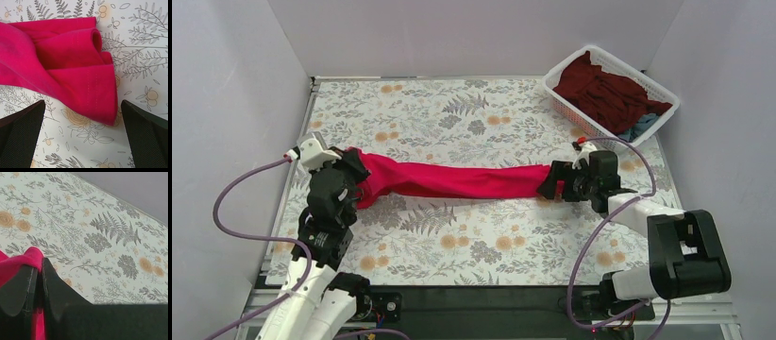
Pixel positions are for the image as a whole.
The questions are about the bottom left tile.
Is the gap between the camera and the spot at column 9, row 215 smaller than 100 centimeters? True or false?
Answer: true
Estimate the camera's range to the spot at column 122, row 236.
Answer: 61.7 centimeters
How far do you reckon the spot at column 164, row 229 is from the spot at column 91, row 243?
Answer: 29.3 centimeters
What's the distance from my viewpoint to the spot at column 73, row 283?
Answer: 47.1 centimeters
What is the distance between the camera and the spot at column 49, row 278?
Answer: 10.3 centimeters
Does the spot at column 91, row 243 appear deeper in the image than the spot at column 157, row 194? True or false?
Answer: false
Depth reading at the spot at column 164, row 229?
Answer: 73.9 centimeters
